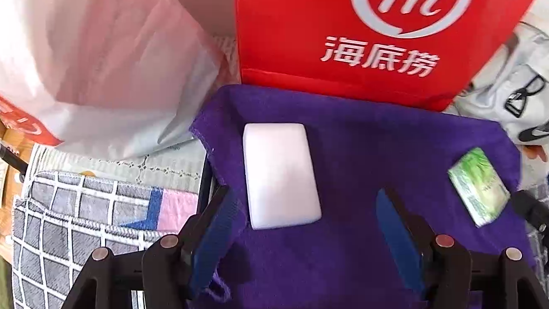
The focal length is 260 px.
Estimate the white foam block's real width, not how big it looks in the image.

5.1 cm

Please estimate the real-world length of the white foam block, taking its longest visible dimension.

8.1 cm

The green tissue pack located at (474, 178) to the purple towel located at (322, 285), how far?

18.2 cm

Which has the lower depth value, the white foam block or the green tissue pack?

the white foam block

